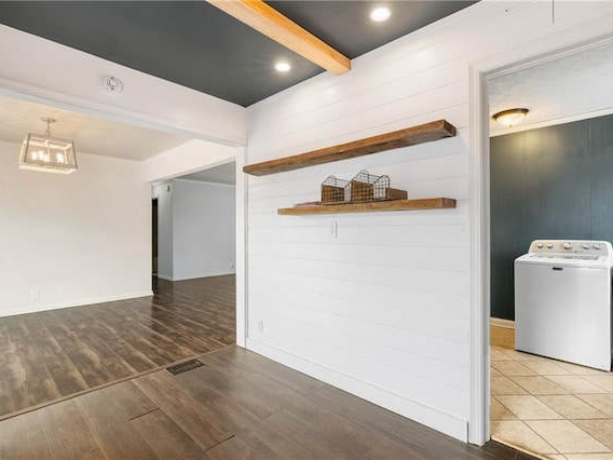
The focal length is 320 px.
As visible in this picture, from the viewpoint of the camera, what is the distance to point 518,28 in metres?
1.83

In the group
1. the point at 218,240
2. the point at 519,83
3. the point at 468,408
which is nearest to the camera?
the point at 468,408

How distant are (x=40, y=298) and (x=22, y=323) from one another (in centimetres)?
80

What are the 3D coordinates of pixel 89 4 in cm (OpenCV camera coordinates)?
(-132, -136, 194)

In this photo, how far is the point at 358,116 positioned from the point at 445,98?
2.21ft

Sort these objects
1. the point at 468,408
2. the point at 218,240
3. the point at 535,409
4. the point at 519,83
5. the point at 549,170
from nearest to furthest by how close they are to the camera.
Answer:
the point at 468,408 < the point at 535,409 < the point at 519,83 < the point at 549,170 < the point at 218,240

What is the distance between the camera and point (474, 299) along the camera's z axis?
1.95 metres

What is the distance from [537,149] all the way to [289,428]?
4.17 m

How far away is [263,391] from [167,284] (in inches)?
237

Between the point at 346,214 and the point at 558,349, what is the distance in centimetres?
259

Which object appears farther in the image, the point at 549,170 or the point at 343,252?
the point at 549,170

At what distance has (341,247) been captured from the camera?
2.66 metres

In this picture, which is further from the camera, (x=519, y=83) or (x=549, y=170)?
(x=549, y=170)

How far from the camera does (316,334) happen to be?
2.87m

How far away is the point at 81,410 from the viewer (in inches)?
91.7

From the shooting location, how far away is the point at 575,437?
202 centimetres

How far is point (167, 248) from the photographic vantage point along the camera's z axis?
334 inches

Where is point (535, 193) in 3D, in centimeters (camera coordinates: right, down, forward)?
(284, -45, 398)

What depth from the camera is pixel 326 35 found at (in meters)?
2.26

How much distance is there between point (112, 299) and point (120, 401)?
4.21m

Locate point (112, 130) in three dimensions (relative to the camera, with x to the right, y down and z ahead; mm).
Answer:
(-2616, -1348, 4328)

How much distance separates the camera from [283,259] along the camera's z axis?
3187mm

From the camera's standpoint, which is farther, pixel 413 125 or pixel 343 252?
pixel 343 252
